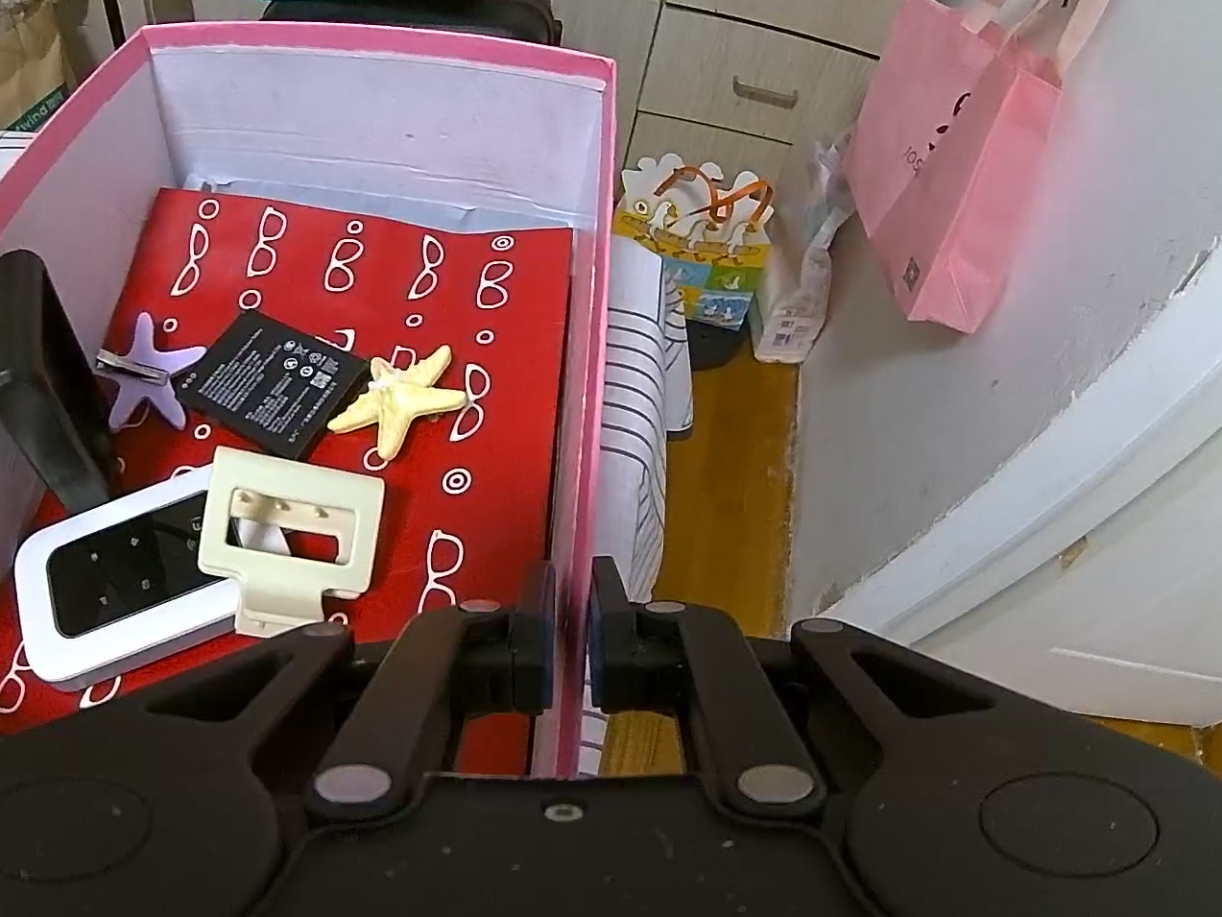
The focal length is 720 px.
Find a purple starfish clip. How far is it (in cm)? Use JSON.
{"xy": [150, 367], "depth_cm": 25.9}
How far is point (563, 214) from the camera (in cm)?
32.7
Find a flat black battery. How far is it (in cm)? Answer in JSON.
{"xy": [275, 386], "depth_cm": 26.4}
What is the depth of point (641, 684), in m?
0.094
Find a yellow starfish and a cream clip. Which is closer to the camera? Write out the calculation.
Yellow starfish: pixel (399, 400), depth ≈ 24.9 cm
Cream clip: pixel (294, 540), depth ≈ 21.7 cm
Comparison: 21.7 < 24.9
Answer: cream clip
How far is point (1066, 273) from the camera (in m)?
0.483
